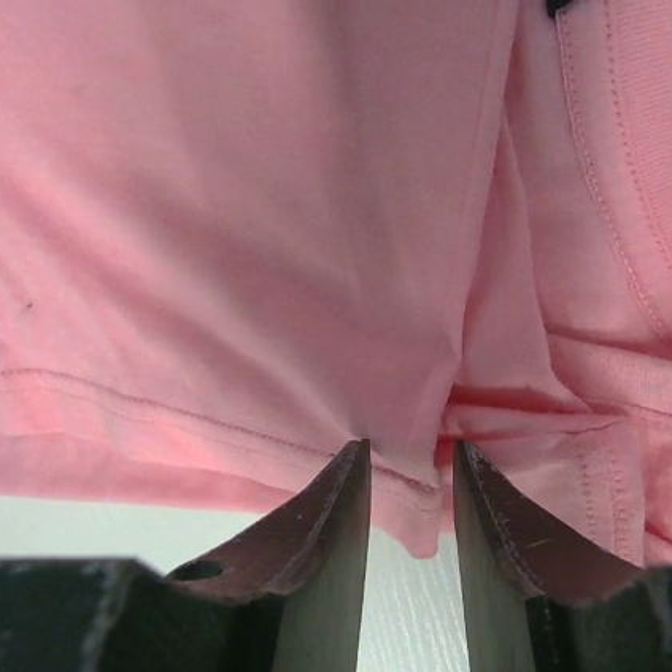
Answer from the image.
Projected onto the approach axis, the distance from the fingertips to the pink cloth at <218, 207> comes to 52mm.
The side-to-side move that centers the gripper on the pink cloth at <218, 207> is 50mm to the left.
